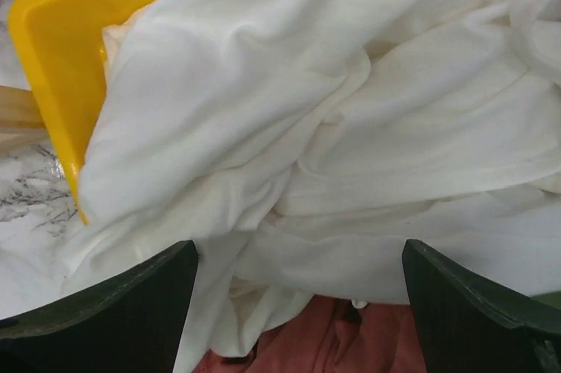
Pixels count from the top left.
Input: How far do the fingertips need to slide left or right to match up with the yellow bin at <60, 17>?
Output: 0.140 metres left
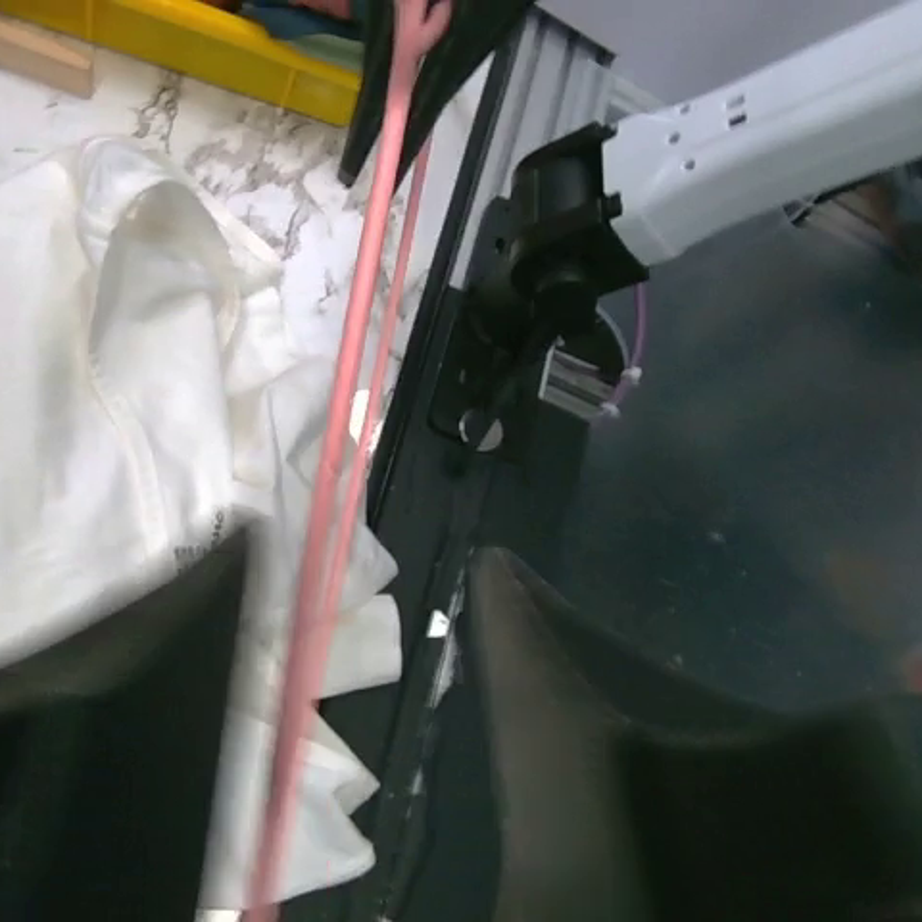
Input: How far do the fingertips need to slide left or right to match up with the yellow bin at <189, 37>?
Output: 0.118 metres left
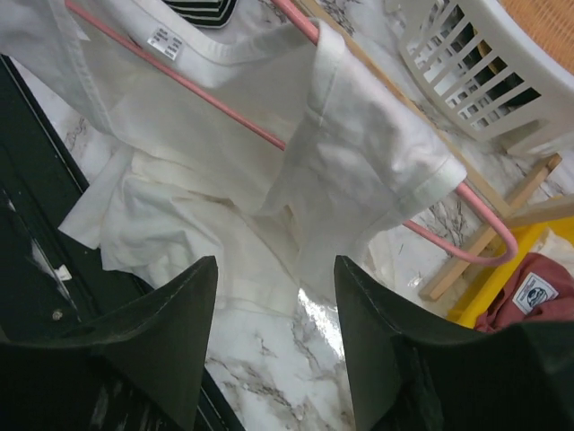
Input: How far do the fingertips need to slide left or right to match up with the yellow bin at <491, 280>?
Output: 0.222 metres right
